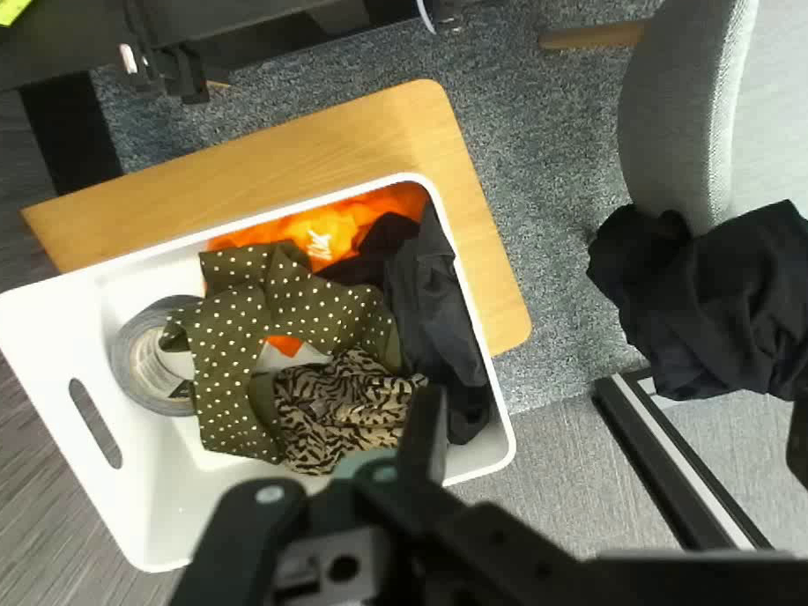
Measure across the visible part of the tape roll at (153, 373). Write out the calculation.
Real size ~ 10.9 cm
Edges: (150, 409), (156, 301)
Size in pixels = sqrt((156 - 150)**2 + (409 - 301)**2) = 108 px
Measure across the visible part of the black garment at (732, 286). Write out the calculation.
Real size ~ 14.8 cm
Edges: (731, 219), (735, 389)
Size in pixels = sqrt((735 - 731)**2 + (389 - 219)**2) = 170 px
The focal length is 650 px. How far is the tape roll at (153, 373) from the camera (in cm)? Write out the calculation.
Depth = focal length * real size / size in pixels = 650 * 10.9 / 108 = 65.6 cm
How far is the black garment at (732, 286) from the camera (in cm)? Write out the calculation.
Depth = focal length * real size / size in pixels = 650 * 14.8 / 170 = 56.6 cm
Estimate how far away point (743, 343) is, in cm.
53.8
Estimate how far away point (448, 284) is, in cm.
55.7
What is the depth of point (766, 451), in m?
1.612
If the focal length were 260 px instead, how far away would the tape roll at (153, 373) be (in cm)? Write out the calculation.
Depth = focal length * real size / size in pixels = 260 * 10.9 / 108 = 26.2 cm
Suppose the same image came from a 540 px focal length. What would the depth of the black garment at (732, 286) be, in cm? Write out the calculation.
Depth = focal length * real size / size in pixels = 540 * 14.8 / 170 = 47.0 cm
